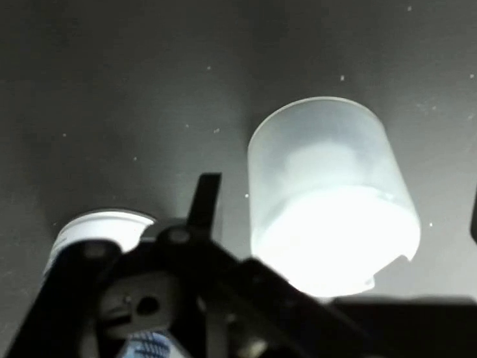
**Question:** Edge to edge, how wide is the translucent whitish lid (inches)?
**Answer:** 2.3 inches

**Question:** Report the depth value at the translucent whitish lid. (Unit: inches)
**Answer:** 6.7 inches

